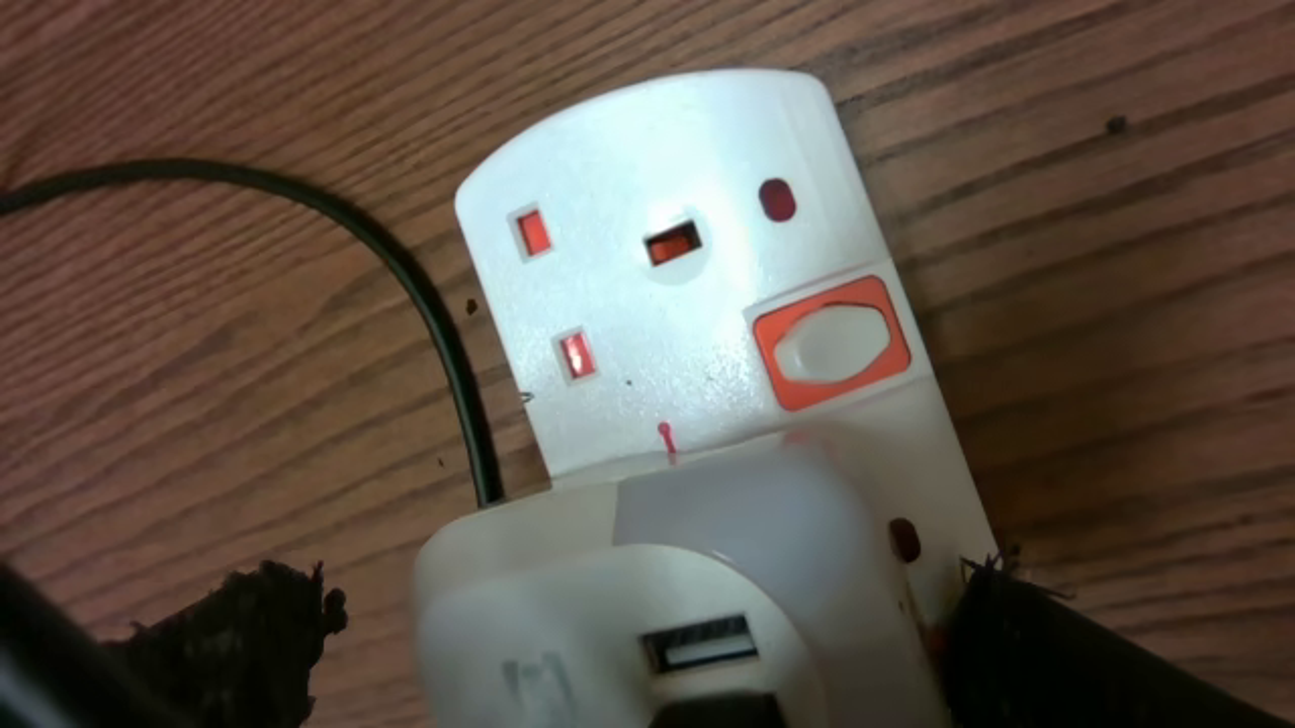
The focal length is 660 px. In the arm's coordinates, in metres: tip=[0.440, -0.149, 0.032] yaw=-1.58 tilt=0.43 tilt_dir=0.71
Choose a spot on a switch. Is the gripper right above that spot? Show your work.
Switch: pixel (828, 346)
Where the gripper would land: (640, 601)
Error right in the image ≈ 0.025 m
Error up in the image ≈ 0.036 m
Image right, in the arm's axes = (cos(yaw), sin(yaw)) = (cos(-1.58), sin(-1.58)) = (-0.009, -1.000)
Image up, in the arm's axes = (-sin(yaw), cos(yaw)) = (1.000, -0.009)
Move = error right × image right + error up × image up = 0.025 × (-0.009, -1.000) + 0.036 × (1.000, -0.009) = (0.036, -0.025) m
New position = tip + move = (0.440, -0.149) + (0.036, -0.025) = (0.476, -0.174) m
Distance to move = √(0.036² + (-0.025)²) = 0.044 m
Lined up (within 0.02 m)? 0.044 ≥ 0.02, so no
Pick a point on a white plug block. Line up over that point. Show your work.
White plug block: pixel (668, 587)
Where the gripper would land: (640, 601)
Error right in the image ≈ 0.009 m
Error up in the image ≈ 0.011 m
Image right, in the arm's axes = (cos(yaw), sin(yaw)) = (cos(-1.58), sin(-1.58)) = (-0.009, -1.000)
Image up, in the arm's axes = (-sin(yaw), cos(yaw)) = (1.000, -0.009)
Move = error right × image right + error up × image up = 0.009 × (-0.009, -1.000) + 0.011 × (1.000, -0.009) = (0.011, -0.009) m
New position = tip + move = (0.440, -0.149) + (0.011, -0.009) = (0.451, -0.158) m
Distance to move = √(0.011² + (-0.009)²) = 0.014 m
Lined up already (within 0.02 m)? 0.014 < 0.02, so yes
